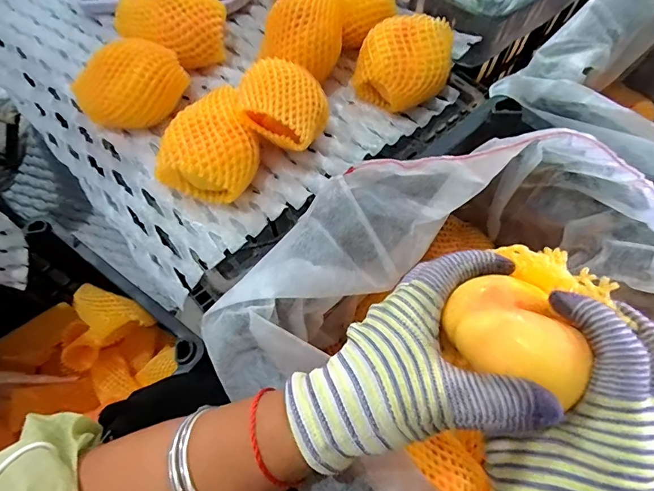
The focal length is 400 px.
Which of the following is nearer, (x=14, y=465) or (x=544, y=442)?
(x=544, y=442)

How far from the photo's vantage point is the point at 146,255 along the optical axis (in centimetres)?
38.6

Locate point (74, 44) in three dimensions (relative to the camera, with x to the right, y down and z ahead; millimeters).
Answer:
(-309, -246, 493)

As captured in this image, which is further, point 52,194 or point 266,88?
point 52,194

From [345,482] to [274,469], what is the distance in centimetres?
6.2

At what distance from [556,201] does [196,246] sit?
13.46 inches

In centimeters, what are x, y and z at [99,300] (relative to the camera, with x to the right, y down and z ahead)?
(-33.9, 8.1, 60.1)

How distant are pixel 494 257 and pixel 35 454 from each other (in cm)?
29.1

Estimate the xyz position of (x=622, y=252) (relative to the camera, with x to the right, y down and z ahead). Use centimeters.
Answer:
(23.1, 0.6, 31.6)

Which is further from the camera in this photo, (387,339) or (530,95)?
(530,95)

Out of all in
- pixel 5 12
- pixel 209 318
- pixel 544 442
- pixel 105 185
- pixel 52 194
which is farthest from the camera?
pixel 52 194

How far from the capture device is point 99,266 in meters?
0.549

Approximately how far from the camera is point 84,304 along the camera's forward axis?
599 millimetres

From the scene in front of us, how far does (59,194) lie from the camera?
934 mm

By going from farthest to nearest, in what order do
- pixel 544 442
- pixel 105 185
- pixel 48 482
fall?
1. pixel 105 185
2. pixel 48 482
3. pixel 544 442

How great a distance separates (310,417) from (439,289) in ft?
0.324

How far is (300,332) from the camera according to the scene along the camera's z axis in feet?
1.073

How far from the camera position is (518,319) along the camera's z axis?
20.0 cm

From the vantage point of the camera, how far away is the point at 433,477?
0.341m

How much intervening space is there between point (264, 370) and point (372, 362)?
110 millimetres

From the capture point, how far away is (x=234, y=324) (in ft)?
0.930

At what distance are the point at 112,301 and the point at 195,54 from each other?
0.377 metres

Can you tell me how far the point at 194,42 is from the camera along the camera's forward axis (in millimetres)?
444
